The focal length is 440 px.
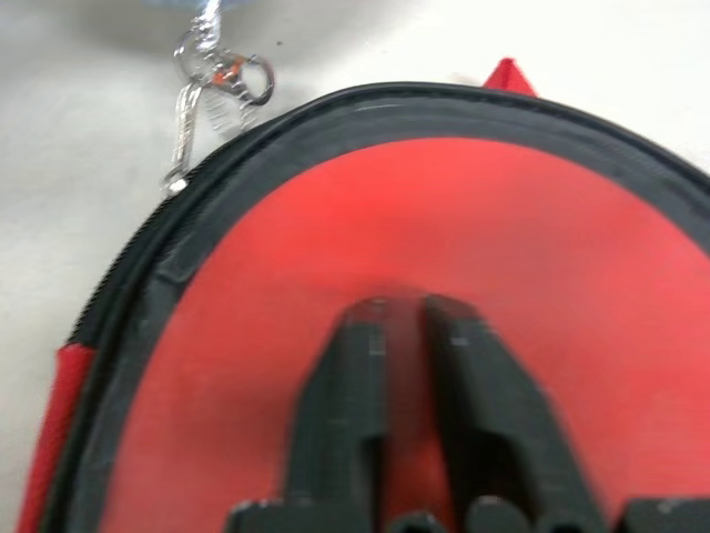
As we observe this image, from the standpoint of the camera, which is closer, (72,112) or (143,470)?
(143,470)

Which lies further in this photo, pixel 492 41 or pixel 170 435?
pixel 492 41

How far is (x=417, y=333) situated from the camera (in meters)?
0.098

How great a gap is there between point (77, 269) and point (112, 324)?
39mm

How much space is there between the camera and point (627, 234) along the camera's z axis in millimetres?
114

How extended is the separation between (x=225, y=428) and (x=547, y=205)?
95mm

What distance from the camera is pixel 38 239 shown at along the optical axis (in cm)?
11.9

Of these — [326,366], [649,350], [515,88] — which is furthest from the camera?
[515,88]

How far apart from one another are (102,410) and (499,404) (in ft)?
0.243

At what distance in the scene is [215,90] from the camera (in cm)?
13.8

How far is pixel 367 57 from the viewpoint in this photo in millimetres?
153

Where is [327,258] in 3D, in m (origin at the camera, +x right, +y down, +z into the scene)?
(-0.005, -0.002, 0.108)

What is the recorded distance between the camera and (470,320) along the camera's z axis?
80 mm

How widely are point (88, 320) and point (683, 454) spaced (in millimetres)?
125

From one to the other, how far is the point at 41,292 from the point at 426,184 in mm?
105

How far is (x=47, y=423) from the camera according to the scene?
0.081 meters

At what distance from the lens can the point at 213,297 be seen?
0.099m

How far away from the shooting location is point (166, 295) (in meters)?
0.096

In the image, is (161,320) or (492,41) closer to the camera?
(161,320)

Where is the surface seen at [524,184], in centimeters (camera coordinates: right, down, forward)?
(4.7, -2.2, 11.7)

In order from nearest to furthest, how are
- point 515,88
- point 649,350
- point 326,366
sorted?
1. point 326,366
2. point 649,350
3. point 515,88

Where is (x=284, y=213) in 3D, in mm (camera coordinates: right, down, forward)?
(-16, -13, 108)
